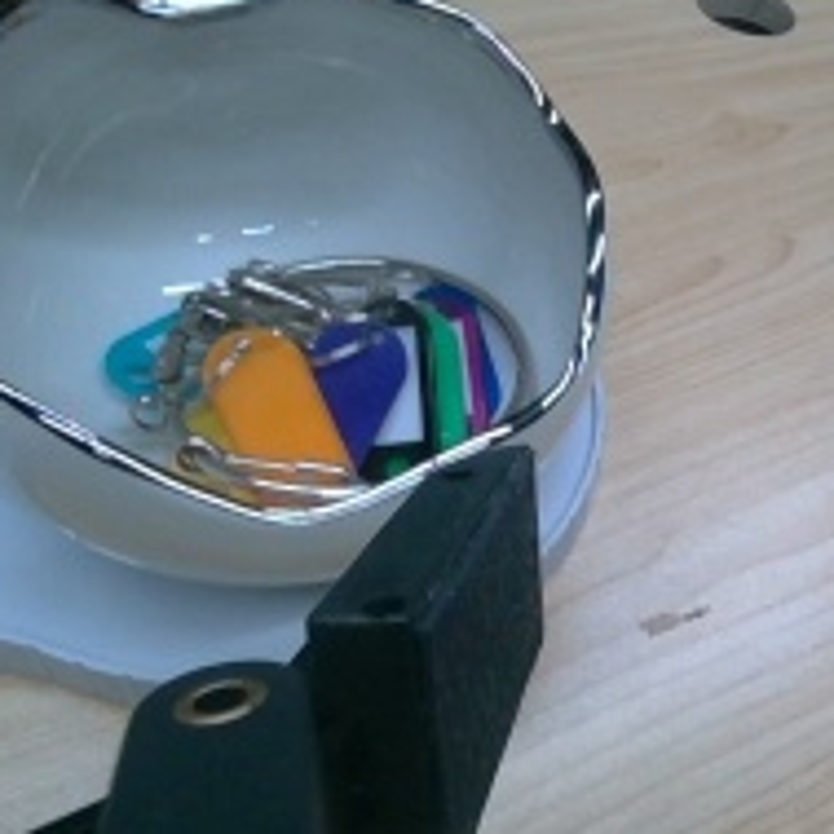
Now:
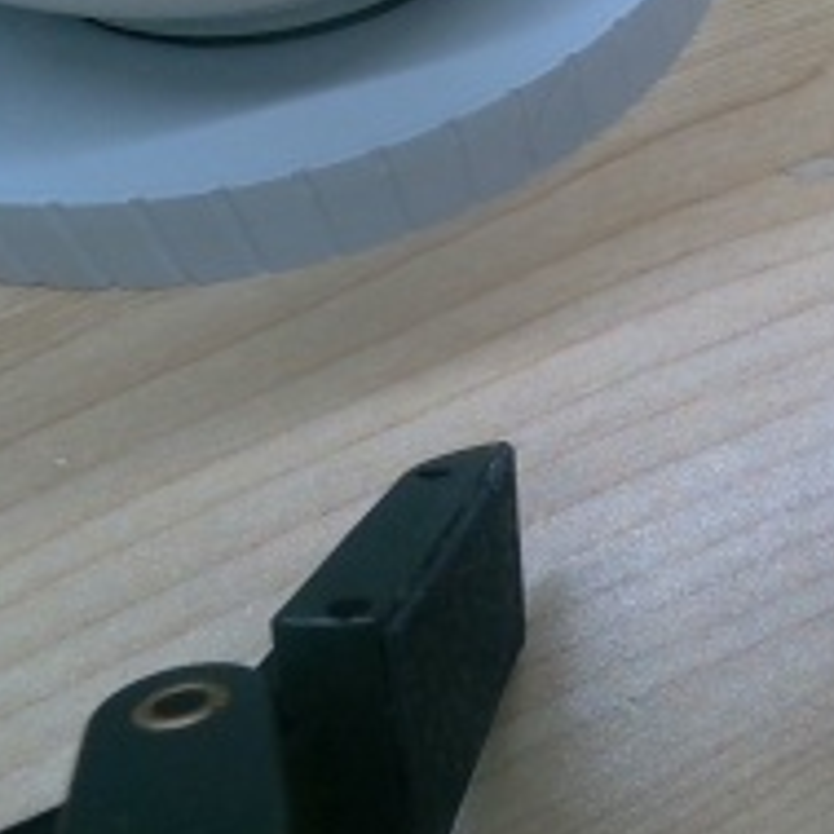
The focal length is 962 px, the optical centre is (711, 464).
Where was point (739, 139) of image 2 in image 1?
[615, 602]
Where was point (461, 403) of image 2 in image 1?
hidden
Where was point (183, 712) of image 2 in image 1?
on the gripper
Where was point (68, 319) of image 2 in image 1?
hidden
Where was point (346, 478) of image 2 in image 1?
out of view
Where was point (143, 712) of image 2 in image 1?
on the gripper
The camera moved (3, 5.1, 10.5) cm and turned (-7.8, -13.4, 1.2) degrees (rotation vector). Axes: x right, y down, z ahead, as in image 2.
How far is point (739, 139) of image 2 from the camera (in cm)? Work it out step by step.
In image 1: (615, 602)
Lens distortion: small
With the camera's turn undone = (615, 602) rotated by (7.8, 13.4, -1.2) degrees = (843, 469)
Shift in y = 469 - 139 = 330 px
Pixels from centre = 469 - 464 = 5 px
Depth = (focal length × move down - pixels from centre × move ahead) / shift = (962 × 5.1 - 5 × 10.5) / 330 = (4906.2 - 52.5) / 330 = 4853.7 / 330 = 14.7 cm
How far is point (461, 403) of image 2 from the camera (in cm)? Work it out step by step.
In image 1: hidden, so can't triangulate
Depth ≈ 12.1 cm
